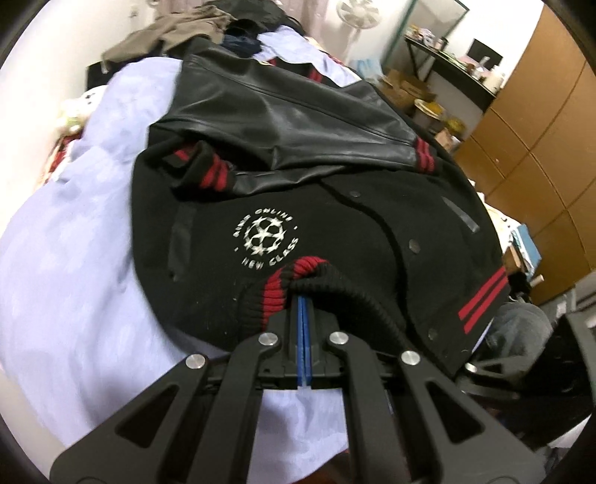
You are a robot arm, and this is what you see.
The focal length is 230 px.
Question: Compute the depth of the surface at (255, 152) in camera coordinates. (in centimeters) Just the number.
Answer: 29.6

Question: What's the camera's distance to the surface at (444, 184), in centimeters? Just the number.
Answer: 33.9

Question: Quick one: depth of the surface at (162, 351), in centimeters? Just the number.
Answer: 11.6

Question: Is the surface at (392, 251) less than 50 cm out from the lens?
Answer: Yes

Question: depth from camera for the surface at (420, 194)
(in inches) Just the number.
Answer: 11.2

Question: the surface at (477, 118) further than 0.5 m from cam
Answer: Yes

